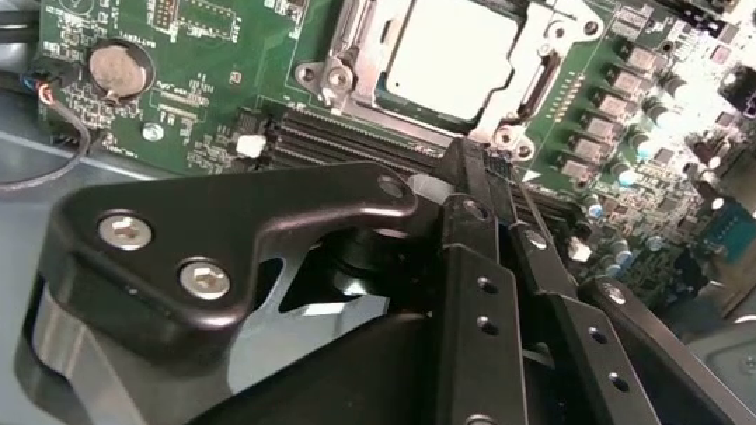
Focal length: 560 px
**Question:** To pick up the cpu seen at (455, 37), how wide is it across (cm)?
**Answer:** 4.3 cm

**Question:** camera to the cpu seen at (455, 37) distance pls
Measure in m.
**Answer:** 0.201 m

